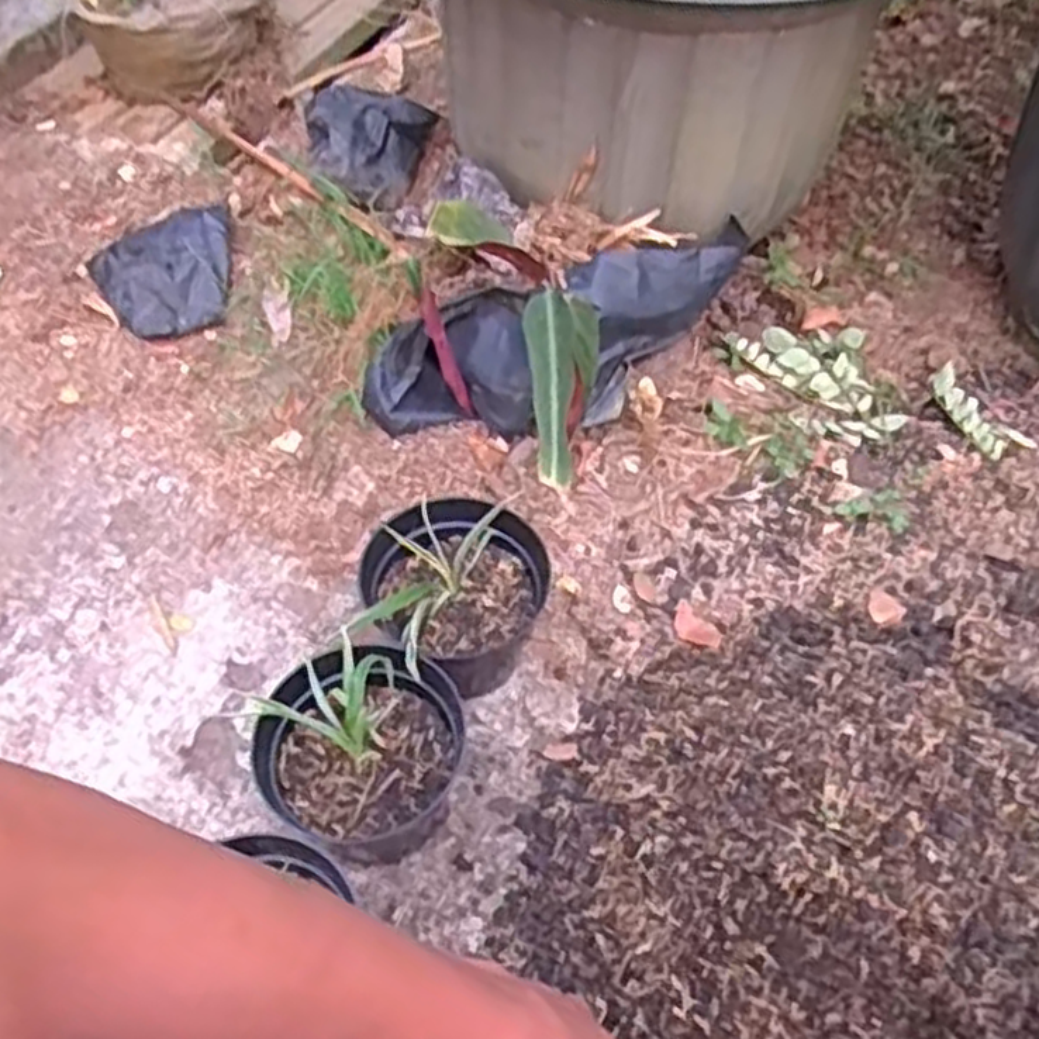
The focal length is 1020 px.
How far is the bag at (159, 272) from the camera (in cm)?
102.3
